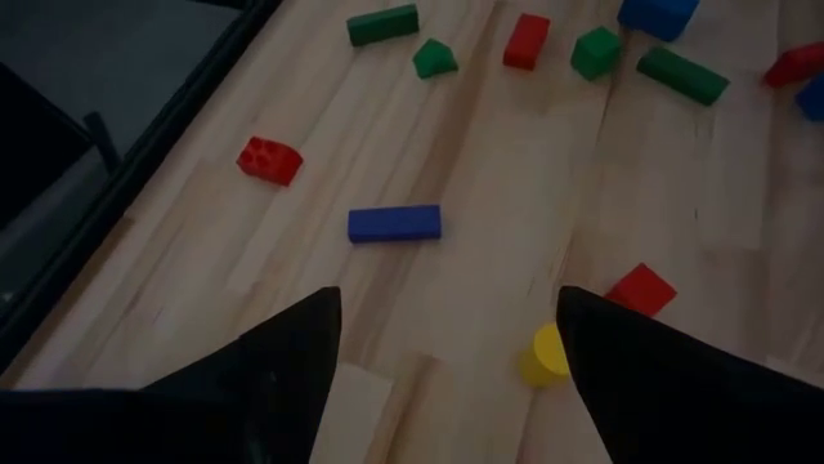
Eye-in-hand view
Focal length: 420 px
**Question:** If you rotated this photo by 180 degrees, would the yellow block near (543, 355) be the lower of the two, compared with the blue bar?
A) no
B) yes
**Answer:** A)

**Question:** Numbering the items starting from the image's right edge, which gets number 1, the red block near (640, 289) or the blue bar?
A) the red block
B) the blue bar
**Answer:** A)

**Question:** A bar sliding in from the right side of the image would reach which one last, the blue bar or the yellow block near (543, 355)?
A) the blue bar
B) the yellow block
**Answer:** A)

